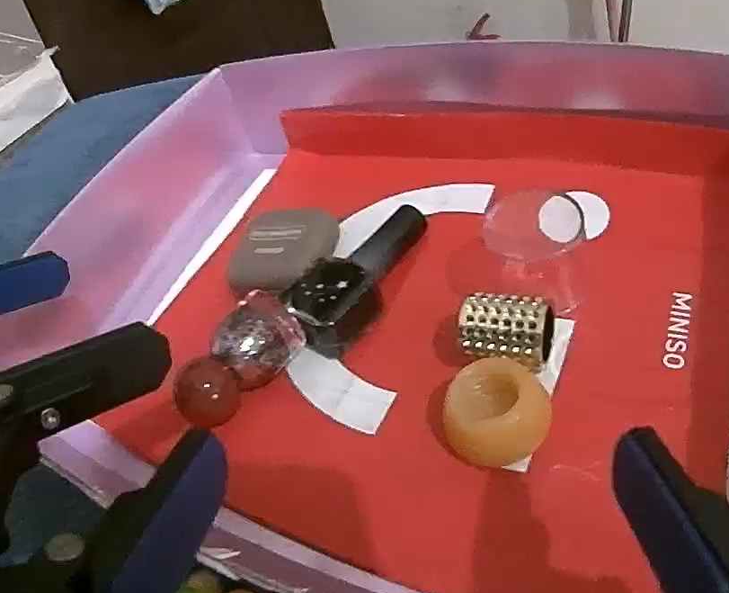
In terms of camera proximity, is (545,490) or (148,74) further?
(148,74)

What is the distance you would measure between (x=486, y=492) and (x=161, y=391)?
0.147 meters

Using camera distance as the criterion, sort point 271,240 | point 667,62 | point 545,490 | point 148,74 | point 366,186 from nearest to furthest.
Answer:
point 545,490 → point 667,62 → point 271,240 → point 366,186 → point 148,74

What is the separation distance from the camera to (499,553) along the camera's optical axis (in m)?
0.149

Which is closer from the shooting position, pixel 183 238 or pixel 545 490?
pixel 545 490

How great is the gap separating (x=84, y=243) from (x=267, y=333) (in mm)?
121

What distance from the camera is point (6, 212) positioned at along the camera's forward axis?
0.447 metres

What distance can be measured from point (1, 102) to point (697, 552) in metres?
0.885

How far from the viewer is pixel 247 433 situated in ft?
0.676

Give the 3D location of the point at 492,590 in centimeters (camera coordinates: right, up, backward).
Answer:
(3.5, -8.6, -14.2)

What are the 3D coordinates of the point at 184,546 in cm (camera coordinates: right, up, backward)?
(-3.3, -4.4, -8.8)

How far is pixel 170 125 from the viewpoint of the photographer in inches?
11.29

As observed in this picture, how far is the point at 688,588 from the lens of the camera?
6.7cm

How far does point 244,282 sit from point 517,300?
0.126 metres

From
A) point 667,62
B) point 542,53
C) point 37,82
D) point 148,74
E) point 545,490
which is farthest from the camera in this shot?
point 148,74

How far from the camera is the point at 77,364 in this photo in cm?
11.6

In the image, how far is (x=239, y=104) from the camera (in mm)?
323

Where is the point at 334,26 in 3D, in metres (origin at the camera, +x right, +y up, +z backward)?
(-0.098, 0.769, -1.447)

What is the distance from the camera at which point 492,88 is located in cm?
24.6

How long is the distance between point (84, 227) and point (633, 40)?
4.126 feet

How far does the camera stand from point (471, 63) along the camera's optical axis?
0.241m

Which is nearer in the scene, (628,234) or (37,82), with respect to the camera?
(628,234)
